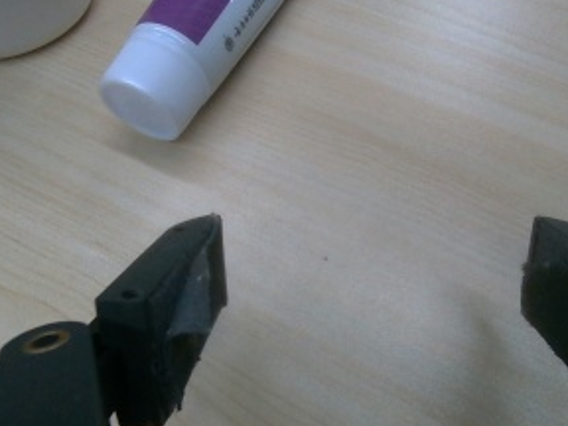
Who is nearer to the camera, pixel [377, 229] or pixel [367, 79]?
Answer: Pixel [377, 229]
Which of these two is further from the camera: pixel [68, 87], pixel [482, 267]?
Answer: Pixel [68, 87]
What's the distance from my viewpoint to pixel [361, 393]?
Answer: About 11.0 cm
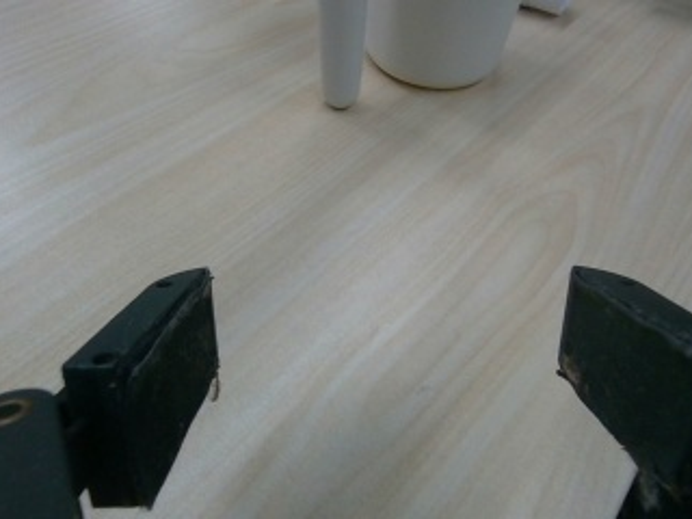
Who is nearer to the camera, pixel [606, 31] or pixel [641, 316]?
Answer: Pixel [641, 316]
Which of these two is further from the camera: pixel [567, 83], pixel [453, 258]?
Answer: Pixel [567, 83]
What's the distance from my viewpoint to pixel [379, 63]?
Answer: About 23.3 cm
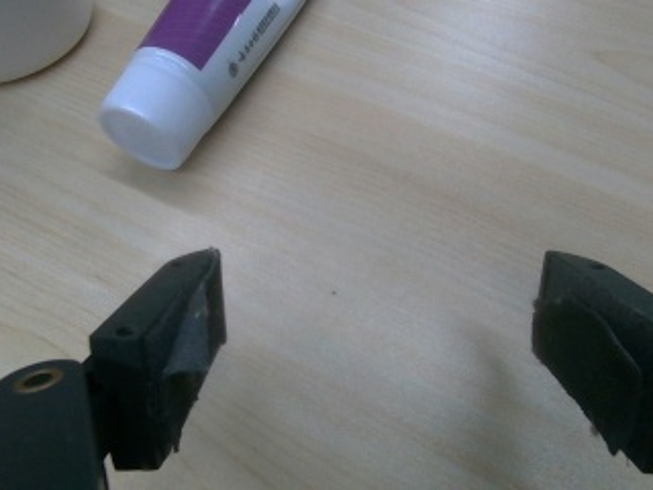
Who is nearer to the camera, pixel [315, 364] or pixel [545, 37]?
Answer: Pixel [315, 364]
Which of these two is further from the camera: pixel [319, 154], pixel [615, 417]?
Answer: Pixel [319, 154]
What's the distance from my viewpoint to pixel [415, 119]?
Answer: About 15.5 cm
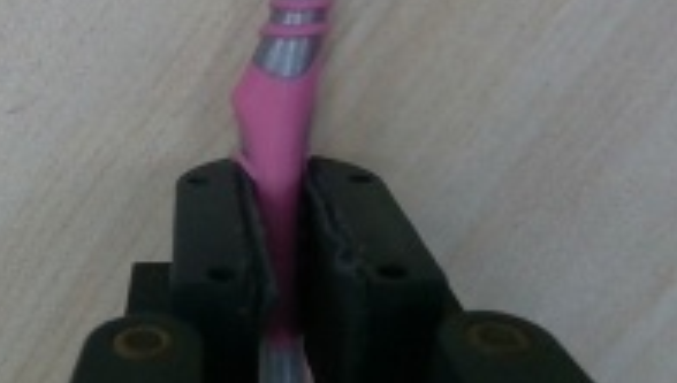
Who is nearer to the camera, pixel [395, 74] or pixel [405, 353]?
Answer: Pixel [405, 353]
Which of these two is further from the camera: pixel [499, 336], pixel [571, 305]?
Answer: Pixel [571, 305]
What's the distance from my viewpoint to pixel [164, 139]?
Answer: About 10.8 cm
